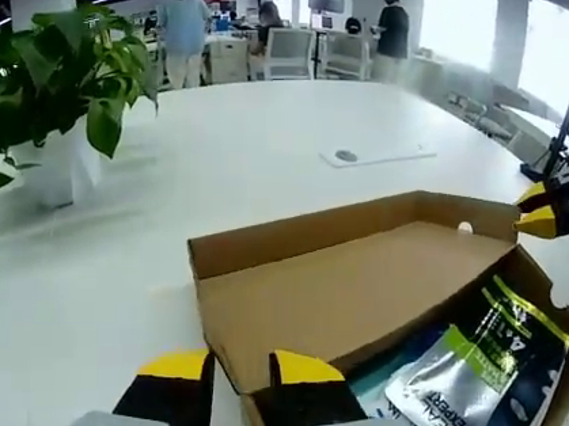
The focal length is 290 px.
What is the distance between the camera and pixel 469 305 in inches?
7.88

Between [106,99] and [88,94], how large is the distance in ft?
0.08

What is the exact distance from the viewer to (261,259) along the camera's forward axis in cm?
27.5

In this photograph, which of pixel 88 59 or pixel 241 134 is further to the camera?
pixel 241 134

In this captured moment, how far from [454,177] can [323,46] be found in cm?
305.2

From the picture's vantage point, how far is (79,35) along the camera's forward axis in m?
0.20

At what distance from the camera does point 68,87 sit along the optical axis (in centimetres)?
24.1

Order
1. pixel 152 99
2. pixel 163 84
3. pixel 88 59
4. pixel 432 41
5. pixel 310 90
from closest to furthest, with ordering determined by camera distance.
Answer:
pixel 88 59
pixel 152 99
pixel 310 90
pixel 163 84
pixel 432 41

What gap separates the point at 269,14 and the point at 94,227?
272.0 cm

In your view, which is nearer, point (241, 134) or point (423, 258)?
point (423, 258)

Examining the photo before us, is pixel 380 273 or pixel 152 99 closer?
pixel 380 273

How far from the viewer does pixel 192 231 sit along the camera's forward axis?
33.0 centimetres

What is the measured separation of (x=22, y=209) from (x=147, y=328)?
345 millimetres

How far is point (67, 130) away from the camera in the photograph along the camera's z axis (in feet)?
0.92

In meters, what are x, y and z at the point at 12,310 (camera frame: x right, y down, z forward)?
(-0.299, 0.110, 0.197)

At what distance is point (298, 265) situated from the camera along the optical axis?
270 millimetres

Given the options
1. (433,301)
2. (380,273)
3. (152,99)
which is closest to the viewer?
(433,301)

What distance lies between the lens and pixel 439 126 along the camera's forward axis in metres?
0.74

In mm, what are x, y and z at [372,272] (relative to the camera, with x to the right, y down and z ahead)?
(77, 50, 236)

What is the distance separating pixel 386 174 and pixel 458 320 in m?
0.32

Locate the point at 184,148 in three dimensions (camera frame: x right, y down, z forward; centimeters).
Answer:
(-18.3, -12.0, 49.6)

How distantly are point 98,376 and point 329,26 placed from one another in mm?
3898

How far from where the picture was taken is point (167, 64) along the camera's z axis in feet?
7.33
